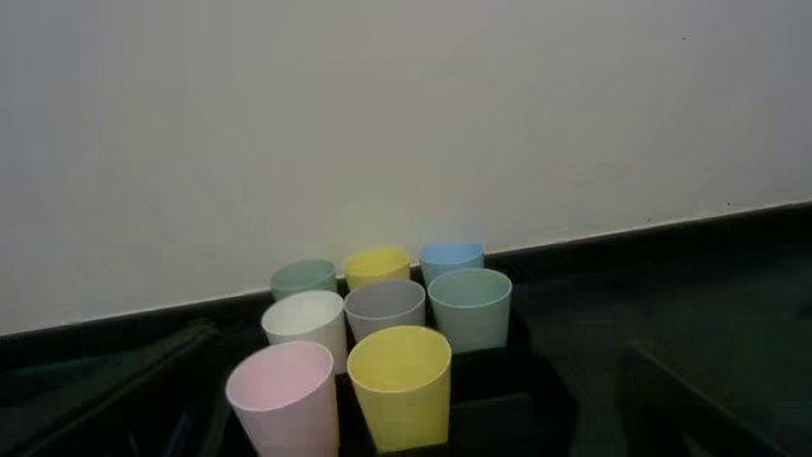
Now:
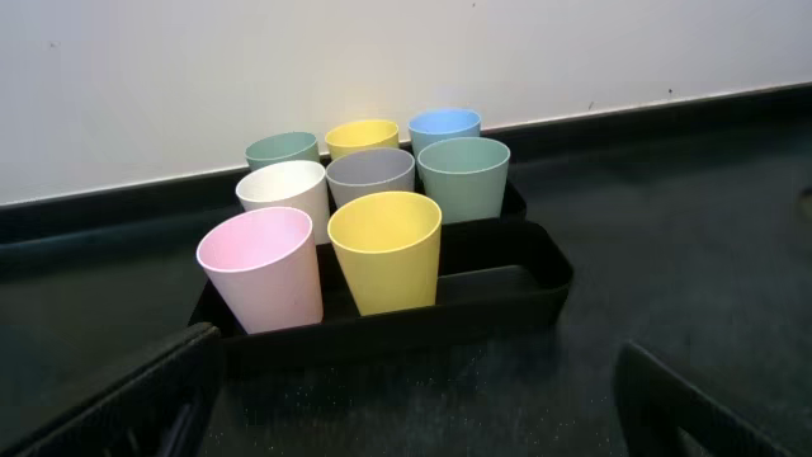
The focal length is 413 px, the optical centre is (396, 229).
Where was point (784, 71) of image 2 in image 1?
[759, 196]
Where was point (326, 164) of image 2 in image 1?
[344, 295]
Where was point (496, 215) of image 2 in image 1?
[503, 344]
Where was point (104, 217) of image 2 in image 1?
[134, 340]
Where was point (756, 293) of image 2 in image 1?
[765, 426]
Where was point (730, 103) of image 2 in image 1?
[715, 225]
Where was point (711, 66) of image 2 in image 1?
[691, 194]
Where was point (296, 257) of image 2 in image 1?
[317, 394]
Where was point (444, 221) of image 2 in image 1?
[454, 352]
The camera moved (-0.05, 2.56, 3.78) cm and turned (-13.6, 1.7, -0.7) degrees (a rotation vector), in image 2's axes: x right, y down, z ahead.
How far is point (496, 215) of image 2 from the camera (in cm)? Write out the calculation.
Match in image 1: (503, 344)
Lens distortion: small
With the camera's turn undone = (503, 344) rotated by (13.6, -1.7, 0.7) degrees = (486, 244)
Shift in y = 244 - 215 = 29 px
Pixels from centre = 244 - 229 = 15 px
Depth = (focal length × move down - pixels from centre × move ahead) / shift = (413 × 2.56 - 15 × 3.78) / 29 = (1057.28 - 56.7) / 29 = 1000.58 / 29 = 34.5 cm
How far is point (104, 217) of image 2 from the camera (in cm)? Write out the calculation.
Match in image 1: (134, 340)
Lens distortion: small
With the camera's turn undone = (134, 340) rotated by (13.6, -1.7, 0.7) degrees = (125, 237)
Shift in x = 125 - 104 = 21 px
Pixels from centre = 125 - 396 = -271 px
Depth = (focal length × move right - pixels from centre × move ahead) / shift = (413 × (-0.05) - (-271) × 3.78) / 21 = (-20.65 - (-1024.38)) / 21 = 1003.73 / 21 = 47.8 cm
